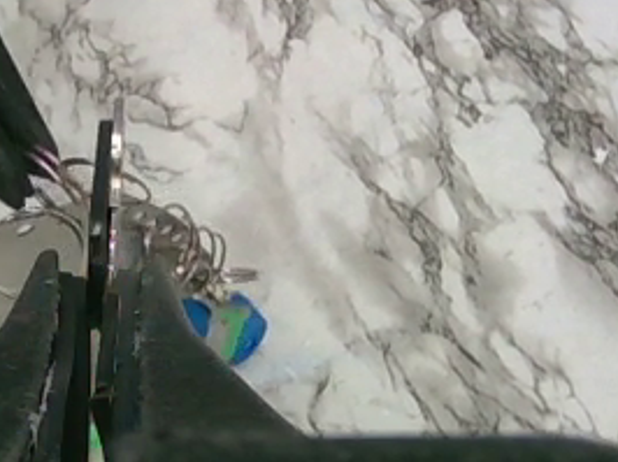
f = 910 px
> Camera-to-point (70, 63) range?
16.3 inches.
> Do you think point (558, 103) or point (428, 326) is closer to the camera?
Point (428, 326).
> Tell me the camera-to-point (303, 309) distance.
14.5 inches.
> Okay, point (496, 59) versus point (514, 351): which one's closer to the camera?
Point (514, 351).
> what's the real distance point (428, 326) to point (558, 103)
5.2 inches.
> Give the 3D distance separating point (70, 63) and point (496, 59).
7.9 inches.
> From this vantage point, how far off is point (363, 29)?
17.5 inches.
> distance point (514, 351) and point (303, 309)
3.2 inches.
